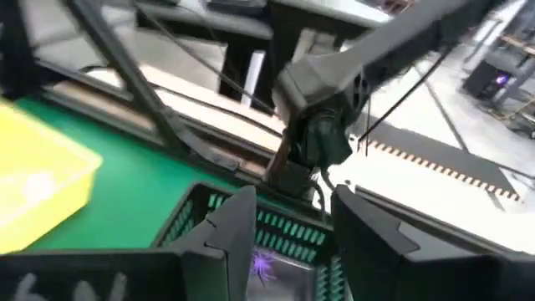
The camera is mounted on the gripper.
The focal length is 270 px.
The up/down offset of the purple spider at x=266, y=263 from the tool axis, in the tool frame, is 5.3 in down.
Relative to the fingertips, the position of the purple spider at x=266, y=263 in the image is lower.
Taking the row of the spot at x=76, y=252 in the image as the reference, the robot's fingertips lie above it.
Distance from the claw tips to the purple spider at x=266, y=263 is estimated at 6.7 in.
